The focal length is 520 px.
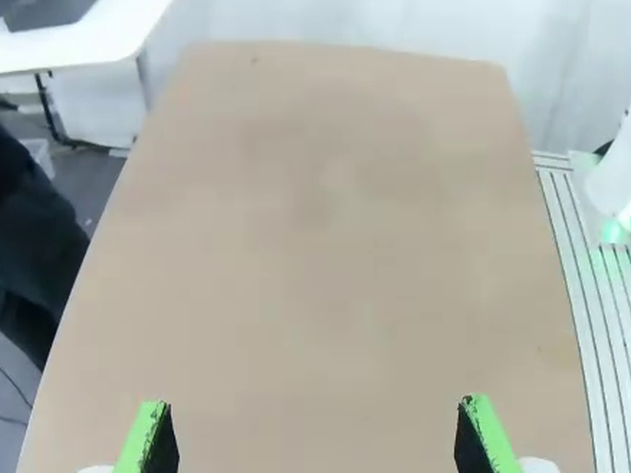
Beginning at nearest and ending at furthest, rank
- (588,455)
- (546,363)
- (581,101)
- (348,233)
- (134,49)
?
(588,455), (546,363), (348,233), (134,49), (581,101)

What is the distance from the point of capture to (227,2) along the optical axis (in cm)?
134.5

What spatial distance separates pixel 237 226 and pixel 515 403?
0.386 m

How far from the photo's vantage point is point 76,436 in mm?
467

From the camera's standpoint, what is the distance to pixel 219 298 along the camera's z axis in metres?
0.576

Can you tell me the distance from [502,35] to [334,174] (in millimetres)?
890

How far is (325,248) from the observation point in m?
0.623

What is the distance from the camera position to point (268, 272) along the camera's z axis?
0.599 meters

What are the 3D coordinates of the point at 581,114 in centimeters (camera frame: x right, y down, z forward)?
(80.1, -38.6, 141.6)

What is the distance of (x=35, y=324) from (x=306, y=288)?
3.140 ft

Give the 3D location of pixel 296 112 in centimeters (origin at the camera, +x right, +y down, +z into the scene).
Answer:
(-2.9, -19.0, 78.7)

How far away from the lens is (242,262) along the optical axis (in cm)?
60.8

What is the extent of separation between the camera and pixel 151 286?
1.919ft

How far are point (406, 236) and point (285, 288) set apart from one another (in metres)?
0.165

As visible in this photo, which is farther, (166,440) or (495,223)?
(495,223)

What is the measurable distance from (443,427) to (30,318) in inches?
43.56

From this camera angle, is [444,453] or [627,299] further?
[627,299]

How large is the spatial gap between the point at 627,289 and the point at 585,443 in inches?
15.46

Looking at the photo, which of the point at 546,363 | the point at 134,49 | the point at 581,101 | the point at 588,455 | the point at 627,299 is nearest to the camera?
the point at 588,455

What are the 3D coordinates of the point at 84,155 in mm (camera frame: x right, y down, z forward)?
(-965, -351, 2022)

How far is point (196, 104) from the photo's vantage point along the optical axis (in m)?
0.801

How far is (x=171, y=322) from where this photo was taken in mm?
555
